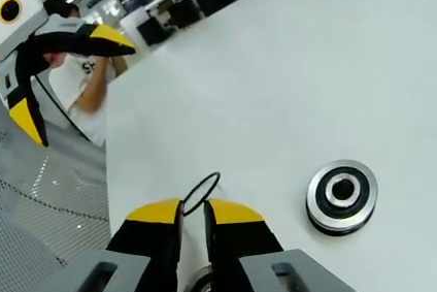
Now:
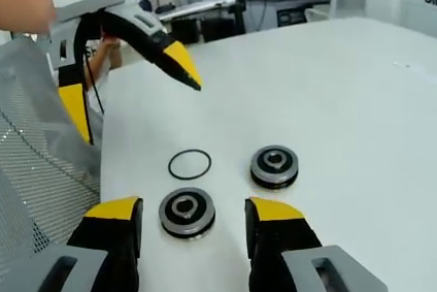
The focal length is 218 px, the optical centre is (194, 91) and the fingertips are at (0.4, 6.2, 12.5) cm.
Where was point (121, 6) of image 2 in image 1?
[46, 24]
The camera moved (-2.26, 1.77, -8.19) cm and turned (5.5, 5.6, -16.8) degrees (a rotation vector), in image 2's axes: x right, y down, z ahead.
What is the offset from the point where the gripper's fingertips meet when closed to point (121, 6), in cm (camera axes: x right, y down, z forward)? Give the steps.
Match in image 1: (46, 24)
Lens distortion: too large to triangulate
Depth ≈ 21.3 cm
Right of the camera ≈ -7.9 cm
Down from the camera ≈ -9.1 cm
Offset = (right, down, depth) - fingertips = (-7.9, -9.1, 21.3) - (0.4, 6.2, 12.5) = (-8.3, -15.3, 8.8) cm
Between the fingers? no
